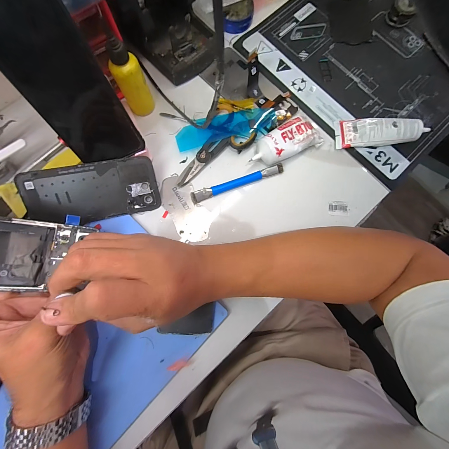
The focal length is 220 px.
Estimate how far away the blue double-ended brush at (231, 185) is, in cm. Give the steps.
Opposite edges: (191, 199), (283, 167)
Real size parallel to the image plane ≈ 13.9 cm
Apparent size = sqrt((283 - 191)^2 + (199 - 167)^2) = 97 px
Distance = focal length * real size / apparent size = 220 * 13.9 / 97 = 31.5 cm
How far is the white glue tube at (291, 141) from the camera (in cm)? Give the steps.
Opposite edges: (249, 160), (318, 131)
Real size parallel to the image plane ≈ 10.7 cm
Apparent size = sqrt((318 - 249)^2 + (160 - 131)^2) = 75 px
Distance = focal length * real size / apparent size = 220 * 10.7 / 75 = 31.4 cm
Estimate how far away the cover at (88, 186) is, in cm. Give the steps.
Opposite edges: (23, 203), (157, 183)
Real size parallel to the image plane ≈ 17.5 cm
Apparent size = sqrt((157 - 23)^2 + (203 - 183)^2) = 135 px
Distance = focal length * real size / apparent size = 220 * 17.5 / 135 = 28.5 cm
